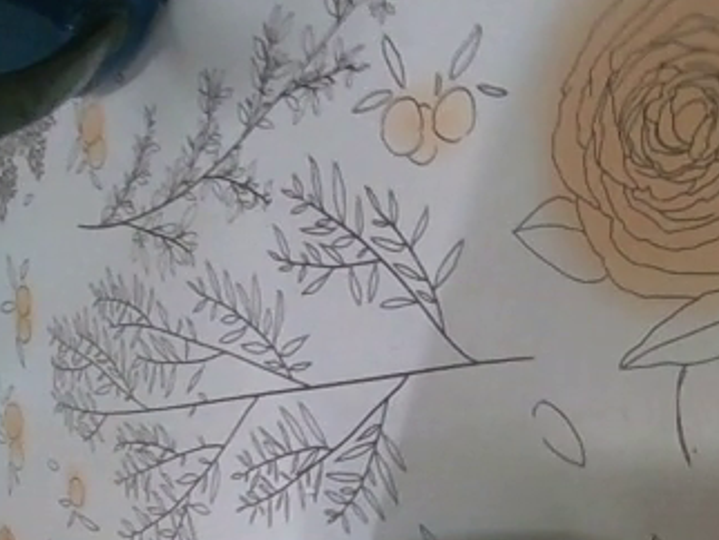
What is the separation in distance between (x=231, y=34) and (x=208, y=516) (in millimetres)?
98

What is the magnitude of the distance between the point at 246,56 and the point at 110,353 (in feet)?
0.269

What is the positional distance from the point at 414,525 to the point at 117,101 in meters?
0.126

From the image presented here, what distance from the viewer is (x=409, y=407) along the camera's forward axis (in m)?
0.140

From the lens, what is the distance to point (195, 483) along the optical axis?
184 millimetres

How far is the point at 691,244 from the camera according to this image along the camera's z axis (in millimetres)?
107

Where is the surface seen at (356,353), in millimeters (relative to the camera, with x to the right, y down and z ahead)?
(-1, 15, 149)

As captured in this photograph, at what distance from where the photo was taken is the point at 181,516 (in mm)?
188

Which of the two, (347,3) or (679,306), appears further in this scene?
(347,3)

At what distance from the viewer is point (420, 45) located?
14.0 cm

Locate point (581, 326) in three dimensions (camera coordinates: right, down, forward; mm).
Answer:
(30, 8, 118)

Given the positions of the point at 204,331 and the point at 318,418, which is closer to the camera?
the point at 318,418

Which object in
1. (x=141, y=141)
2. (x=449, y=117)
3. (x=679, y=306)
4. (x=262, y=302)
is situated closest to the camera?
(x=679, y=306)

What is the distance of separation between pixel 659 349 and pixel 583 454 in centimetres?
1.8

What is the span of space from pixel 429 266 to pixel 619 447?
4.1 centimetres

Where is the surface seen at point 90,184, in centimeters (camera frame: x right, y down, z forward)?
(-6.7, -2.1, 21.9)

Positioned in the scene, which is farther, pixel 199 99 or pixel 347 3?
pixel 199 99

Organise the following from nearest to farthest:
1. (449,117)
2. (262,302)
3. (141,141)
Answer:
(449,117) < (262,302) < (141,141)

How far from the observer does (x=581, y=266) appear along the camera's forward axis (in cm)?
11.8

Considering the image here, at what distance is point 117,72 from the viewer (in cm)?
20.2

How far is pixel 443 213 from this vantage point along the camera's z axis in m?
0.136

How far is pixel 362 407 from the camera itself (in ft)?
0.484

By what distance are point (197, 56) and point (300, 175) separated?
43 mm
